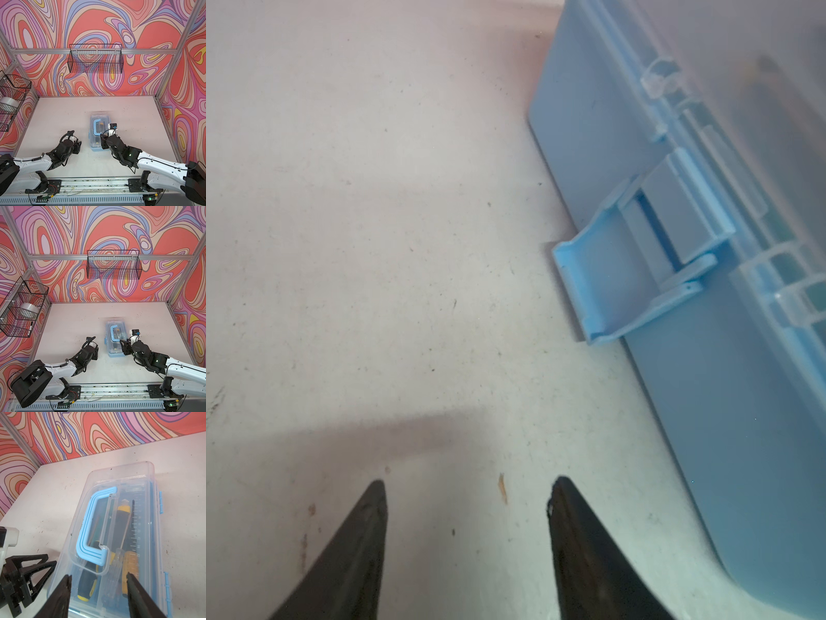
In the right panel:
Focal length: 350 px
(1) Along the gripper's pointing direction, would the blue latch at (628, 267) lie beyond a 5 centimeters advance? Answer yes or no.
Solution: yes
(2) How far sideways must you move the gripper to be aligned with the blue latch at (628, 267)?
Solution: About 6.8 centimeters right, I think.
